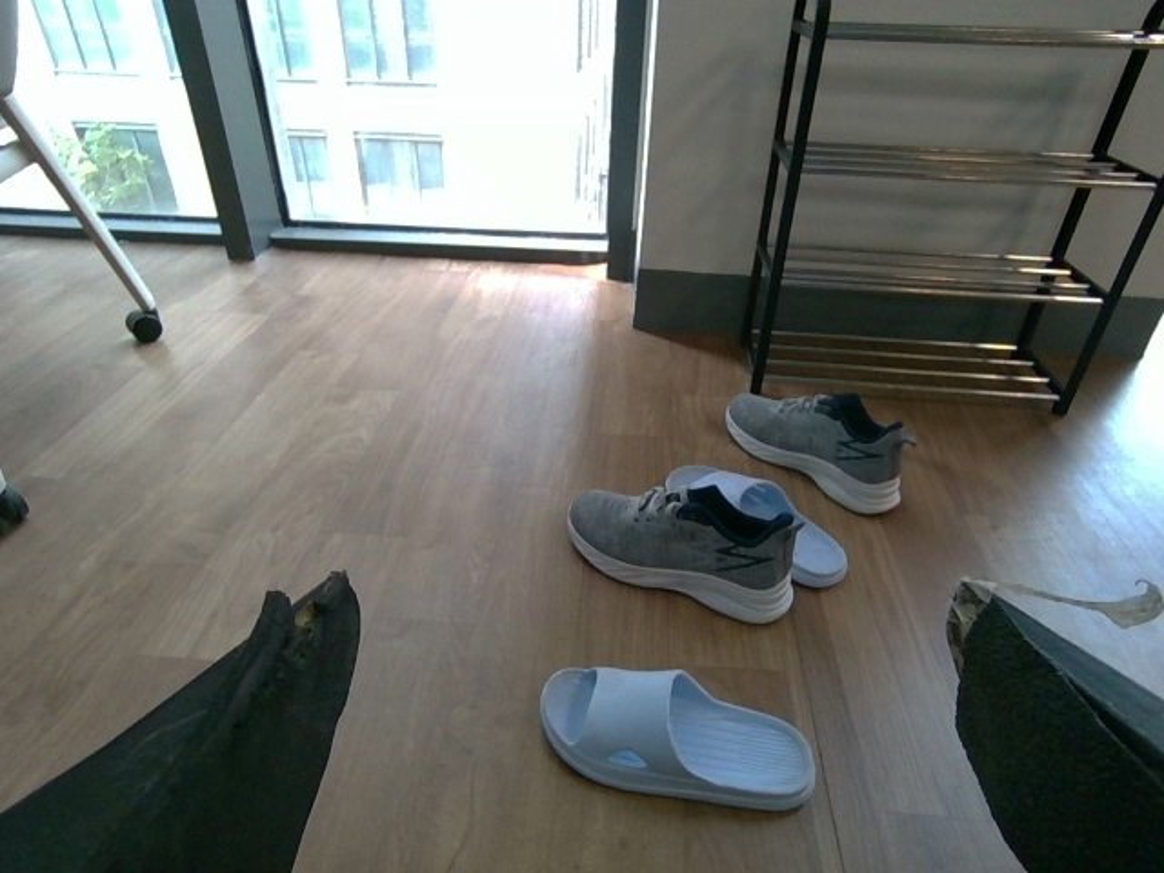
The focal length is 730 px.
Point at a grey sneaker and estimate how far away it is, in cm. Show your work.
Pixel: (826, 435)
Endpoints: (747, 393), (899, 477)
Size in pixels = √((899 − 747)² + (477 − 393)²) = 174 px
Physical size ≈ 23.0 cm
Distance from the camera = focal length × physical size ÷ size in pixels = 730 × 23.0 ÷ 174 = 96.5 cm
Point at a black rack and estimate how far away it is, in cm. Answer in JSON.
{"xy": [1037, 282], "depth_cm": 113.1}
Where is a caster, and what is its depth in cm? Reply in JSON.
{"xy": [142, 326], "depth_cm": 130.8}
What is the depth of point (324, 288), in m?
1.524
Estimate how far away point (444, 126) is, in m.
1.722
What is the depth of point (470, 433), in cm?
103.8
